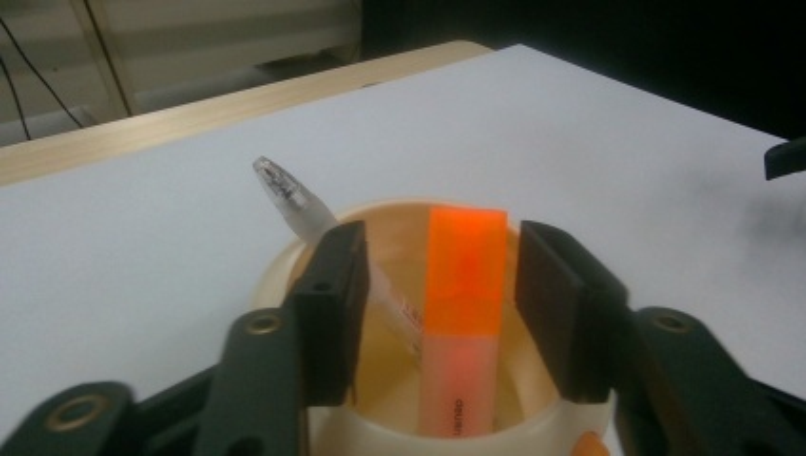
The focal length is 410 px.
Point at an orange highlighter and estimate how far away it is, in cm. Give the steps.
Position in the image: (462, 285)
Edge pixels: (423, 319), (501, 325)
Apparent span = sqrt((501 - 423)^2 + (325 - 319)^2) = 78 px
Actual span ≈ 2.2 cm
Distance from the camera = focal length * actual span / apparent span = 410 * 2.2 / 78 = 11.6 cm
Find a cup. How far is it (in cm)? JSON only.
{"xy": [546, 418], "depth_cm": 8.3}
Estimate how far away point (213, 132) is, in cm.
34.6
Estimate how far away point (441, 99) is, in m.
0.433
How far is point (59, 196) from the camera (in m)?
0.270
